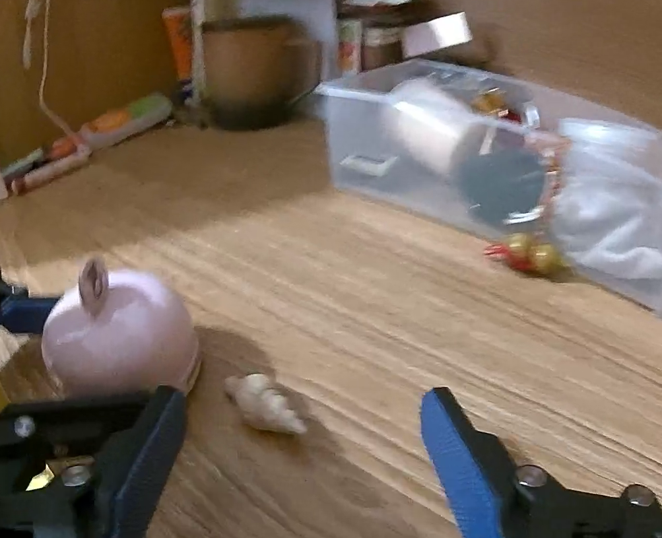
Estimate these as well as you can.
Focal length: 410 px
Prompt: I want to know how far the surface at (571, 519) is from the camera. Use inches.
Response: Around 2.3 in.

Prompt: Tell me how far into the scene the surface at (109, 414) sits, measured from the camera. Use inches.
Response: About 4.2 in from the camera.

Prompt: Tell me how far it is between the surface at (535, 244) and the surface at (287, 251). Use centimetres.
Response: 13.9 cm or so.

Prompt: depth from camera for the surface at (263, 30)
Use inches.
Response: 12.8 in or so.

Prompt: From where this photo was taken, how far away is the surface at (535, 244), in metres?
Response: Roughly 0.206 m from the viewpoint.

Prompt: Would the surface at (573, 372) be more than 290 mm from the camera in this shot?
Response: no

